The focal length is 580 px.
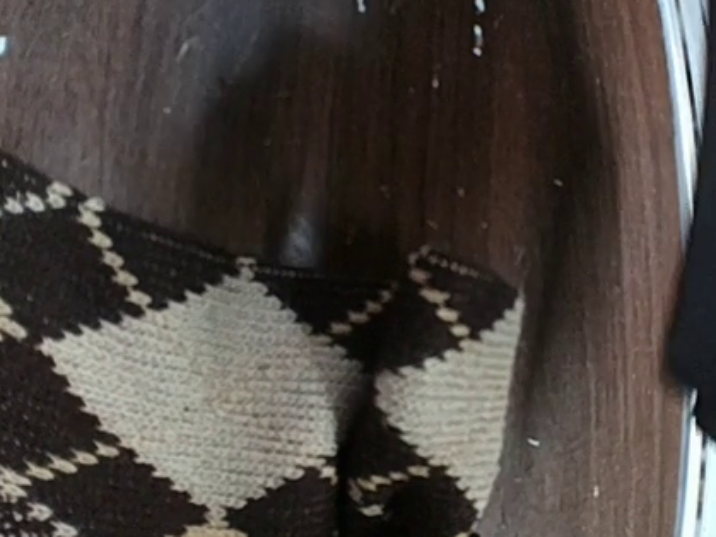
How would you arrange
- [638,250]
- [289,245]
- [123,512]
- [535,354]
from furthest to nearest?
1. [638,250]
2. [535,354]
3. [289,245]
4. [123,512]

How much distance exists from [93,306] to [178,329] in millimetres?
13

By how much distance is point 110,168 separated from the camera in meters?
0.081

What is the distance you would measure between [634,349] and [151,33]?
0.149 metres

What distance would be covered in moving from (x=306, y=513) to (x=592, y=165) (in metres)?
0.119

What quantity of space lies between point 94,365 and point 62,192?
0.081 feet

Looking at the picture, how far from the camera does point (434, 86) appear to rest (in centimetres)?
11.7

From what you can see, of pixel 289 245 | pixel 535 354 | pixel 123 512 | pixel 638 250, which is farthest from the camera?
pixel 638 250

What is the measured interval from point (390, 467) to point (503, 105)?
0.088 metres

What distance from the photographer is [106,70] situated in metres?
0.081

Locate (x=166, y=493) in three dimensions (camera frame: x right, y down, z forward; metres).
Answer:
(-0.028, 0.032, 0.075)

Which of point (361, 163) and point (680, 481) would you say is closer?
point (361, 163)

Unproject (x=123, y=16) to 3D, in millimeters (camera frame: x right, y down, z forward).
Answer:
(-39, -40, 82)

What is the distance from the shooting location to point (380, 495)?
0.084 m

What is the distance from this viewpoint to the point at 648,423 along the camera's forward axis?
0.158 metres

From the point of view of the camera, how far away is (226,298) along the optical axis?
8.4 centimetres

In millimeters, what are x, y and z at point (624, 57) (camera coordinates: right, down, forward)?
(86, -70, 166)

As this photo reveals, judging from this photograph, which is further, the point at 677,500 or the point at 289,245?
the point at 677,500

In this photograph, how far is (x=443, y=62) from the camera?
119 millimetres

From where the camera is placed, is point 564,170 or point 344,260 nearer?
point 344,260

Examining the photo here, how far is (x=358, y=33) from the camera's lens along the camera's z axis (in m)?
0.107

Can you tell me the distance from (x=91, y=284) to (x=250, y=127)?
0.124 ft

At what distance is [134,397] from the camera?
7.5cm
